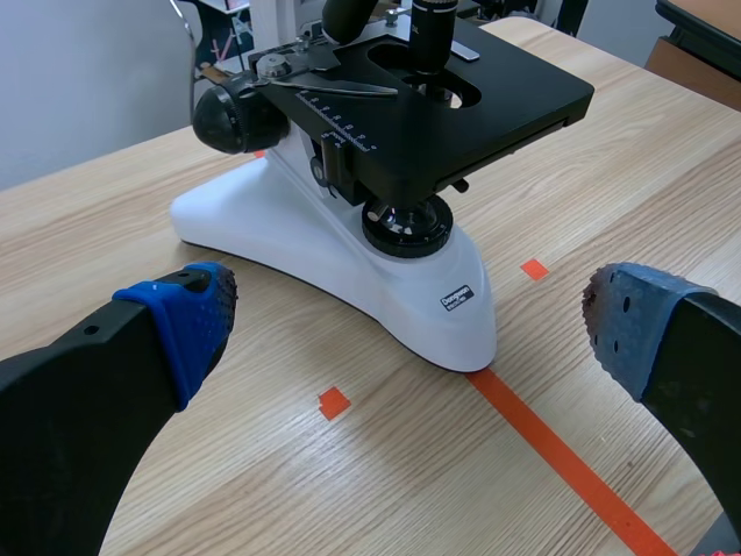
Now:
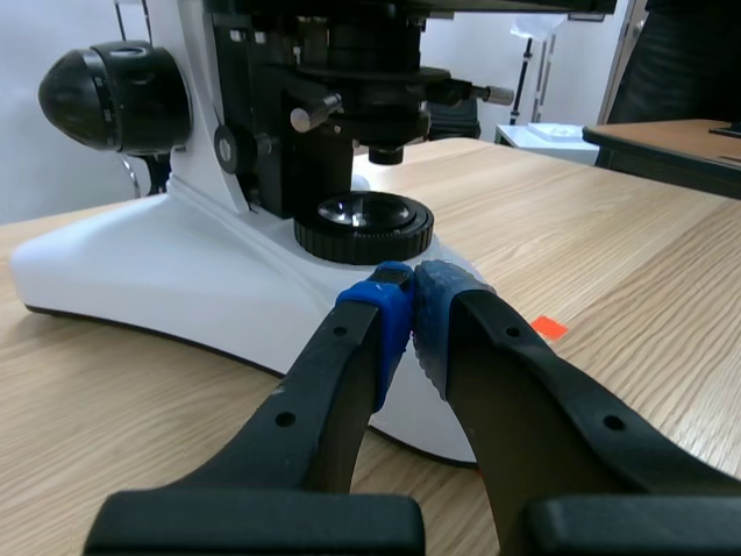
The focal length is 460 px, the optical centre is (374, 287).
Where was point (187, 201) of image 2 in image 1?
[285, 175]
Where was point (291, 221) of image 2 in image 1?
[359, 209]
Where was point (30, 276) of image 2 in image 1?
[186, 226]
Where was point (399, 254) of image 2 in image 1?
[427, 251]
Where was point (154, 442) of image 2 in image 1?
[280, 341]
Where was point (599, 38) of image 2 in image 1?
out of view
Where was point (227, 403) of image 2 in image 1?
[318, 317]
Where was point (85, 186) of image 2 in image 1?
[140, 32]
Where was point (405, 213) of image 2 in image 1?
[434, 218]
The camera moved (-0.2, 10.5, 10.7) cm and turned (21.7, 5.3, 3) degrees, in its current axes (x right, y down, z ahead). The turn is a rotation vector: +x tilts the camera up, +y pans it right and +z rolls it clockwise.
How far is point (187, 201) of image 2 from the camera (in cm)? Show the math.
Match in image 1: (285, 175)
Lens distortion: small
With the camera's turn undone = (285, 175) rotated by (-21.7, -5.3, -3) degrees = (240, 357)
Disparity in y = 357 - 201 = 156 px
Pixels from centre = 357 - 287 = 70 px
Depth = (focal length * move down - pixels from centre * move ahead) / disparity = (460 * 10.5 - 70 * 10.7) / 156 = (4830 - 749) / 156 = 4081 / 156 = 26.2 cm
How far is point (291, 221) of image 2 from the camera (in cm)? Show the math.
Match in image 1: (359, 209)
Lens distortion: small
With the camera's turn undone = (359, 209) rotated by (-21.7, -5.3, -3) degrees = (316, 388)
Disparity in y = 388 - 221 = 167 px
Pixels from centre = 388 - 287 = 101 px
Depth = (focal length * move down - pixels from centre * move ahead) / disparity = (460 * 10.5 - 101 * 10.7) / 167 = (4830 - 1080.7) / 167 = 3749.3 / 167 = 22.5 cm
